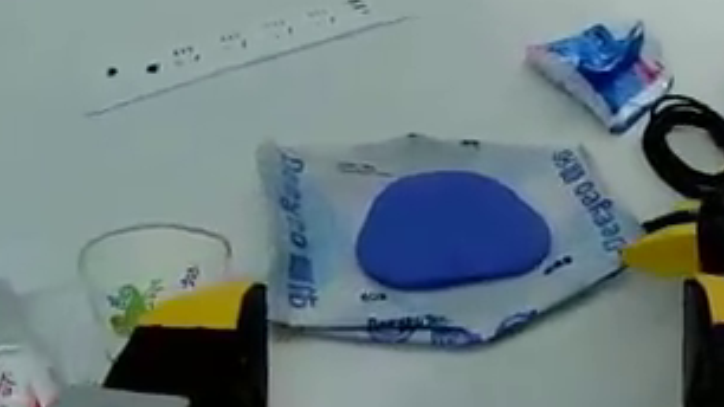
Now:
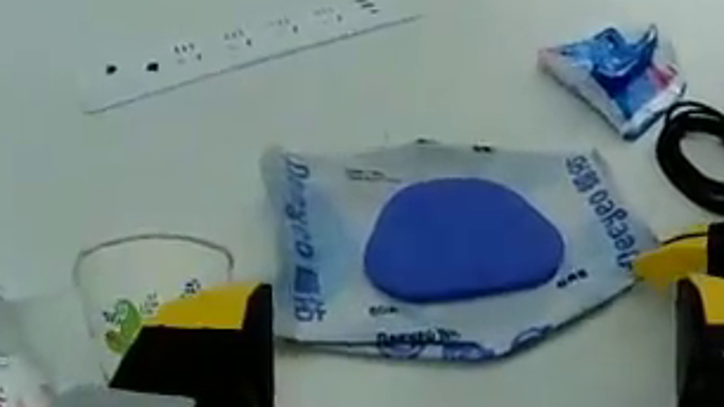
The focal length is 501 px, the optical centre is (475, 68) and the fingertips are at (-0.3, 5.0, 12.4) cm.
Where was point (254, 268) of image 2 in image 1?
[250, 258]
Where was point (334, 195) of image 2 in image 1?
[327, 187]
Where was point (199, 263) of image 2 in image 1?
[199, 251]
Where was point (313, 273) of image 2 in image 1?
[307, 261]
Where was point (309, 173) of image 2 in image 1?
[303, 167]
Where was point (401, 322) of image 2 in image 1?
[390, 309]
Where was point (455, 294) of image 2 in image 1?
[444, 282]
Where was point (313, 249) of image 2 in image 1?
[307, 240]
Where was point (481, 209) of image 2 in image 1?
[470, 200]
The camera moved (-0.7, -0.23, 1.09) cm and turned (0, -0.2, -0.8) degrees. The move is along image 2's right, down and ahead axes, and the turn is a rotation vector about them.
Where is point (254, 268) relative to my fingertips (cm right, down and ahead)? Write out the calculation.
In image 1: (250, 258)
Lens distortion: too large to triangulate
Estimated depth ≈ 21.9 cm
Right of the camera ≈ -11.1 cm
Down from the camera ≈ 10.1 cm
Offset = (right, down, depth) - fingertips = (-11.1, 10.1, 21.9) - (-0.3, 5.0, 12.4) = (-10.8, 5.1, 9.5) cm
Between the fingers? no
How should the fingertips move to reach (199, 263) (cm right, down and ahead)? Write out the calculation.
In image 1: (199, 251)
Lens distortion: too large to triangulate
Estimated depth ≈ 16.1 cm
Right of the camera ≈ -10.6 cm
Down from the camera ≈ 7.5 cm
Offset = (right, down, depth) - fingertips = (-10.6, 7.5, 16.1) - (-0.3, 5.0, 12.4) = (-10.3, 2.5, 3.7) cm
Between the fingers? no
